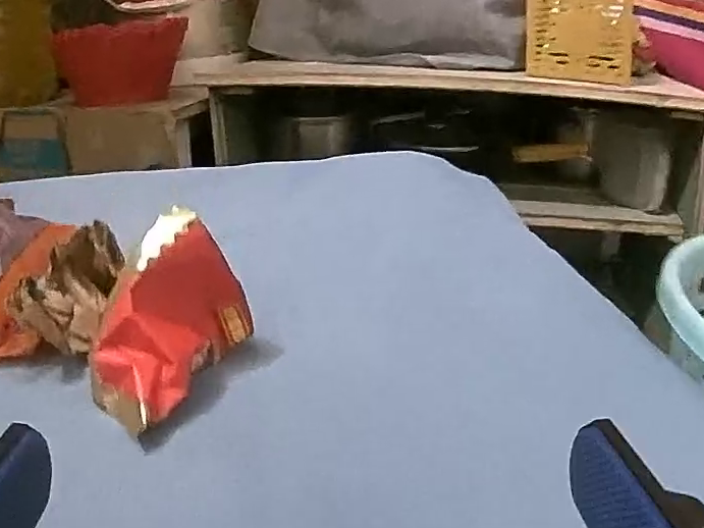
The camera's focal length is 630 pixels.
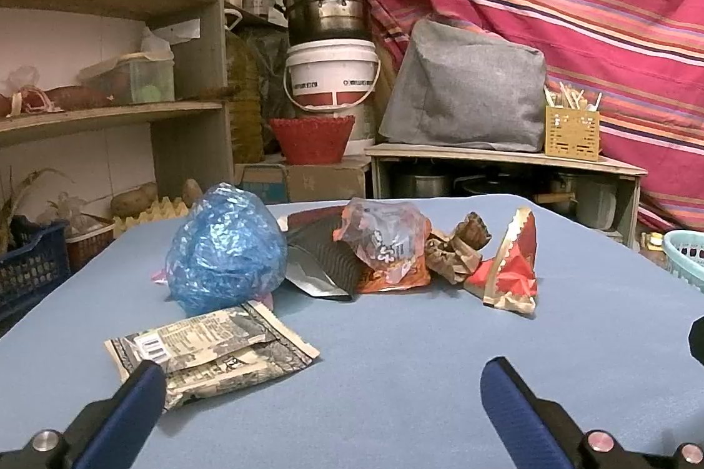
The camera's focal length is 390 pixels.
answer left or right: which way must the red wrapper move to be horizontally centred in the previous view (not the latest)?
right
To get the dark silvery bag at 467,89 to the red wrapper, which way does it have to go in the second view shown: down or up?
down
